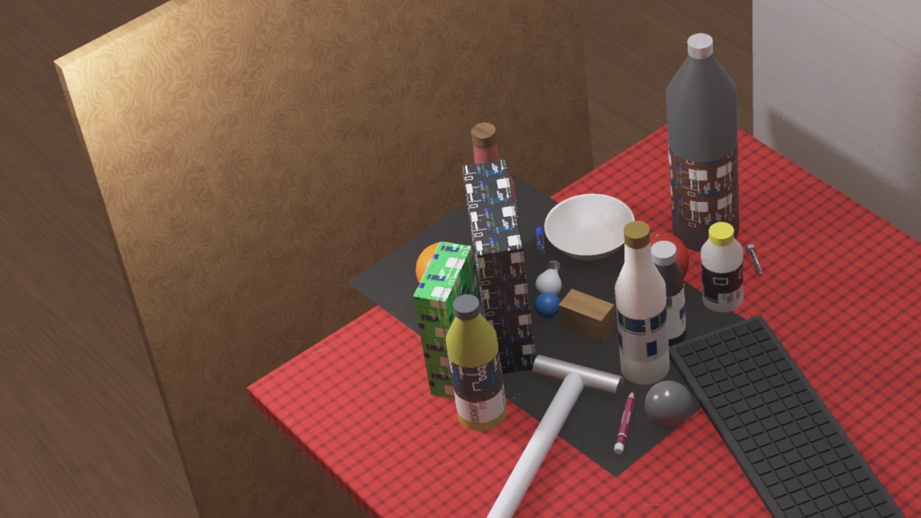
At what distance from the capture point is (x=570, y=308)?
2.407 meters

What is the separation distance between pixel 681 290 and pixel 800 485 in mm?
291

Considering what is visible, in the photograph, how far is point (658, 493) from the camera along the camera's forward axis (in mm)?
2229

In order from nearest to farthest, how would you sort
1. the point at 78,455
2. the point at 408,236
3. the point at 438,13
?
the point at 438,13
the point at 408,236
the point at 78,455

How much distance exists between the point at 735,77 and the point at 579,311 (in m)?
1.814

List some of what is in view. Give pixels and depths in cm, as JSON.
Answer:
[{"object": "box", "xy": [439, 310], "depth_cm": 226.4}, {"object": "bulb", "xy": [550, 279], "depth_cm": 245.9}]

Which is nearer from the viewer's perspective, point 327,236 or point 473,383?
point 473,383

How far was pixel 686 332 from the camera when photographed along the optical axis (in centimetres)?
240.5

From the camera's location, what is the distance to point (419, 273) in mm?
2476

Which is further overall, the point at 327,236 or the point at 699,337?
the point at 327,236

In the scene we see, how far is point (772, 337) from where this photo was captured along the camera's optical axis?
7.767 feet

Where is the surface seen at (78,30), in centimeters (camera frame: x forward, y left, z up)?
(449.3, 89.2, 53.4)

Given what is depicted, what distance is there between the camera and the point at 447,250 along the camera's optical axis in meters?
2.312

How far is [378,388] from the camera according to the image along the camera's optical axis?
239.9 cm

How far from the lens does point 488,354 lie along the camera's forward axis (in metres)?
2.247

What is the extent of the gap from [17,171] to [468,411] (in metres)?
2.098

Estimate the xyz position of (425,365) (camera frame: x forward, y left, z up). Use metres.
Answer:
(2.342, 0.043, -0.129)

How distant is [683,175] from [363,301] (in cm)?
66.3
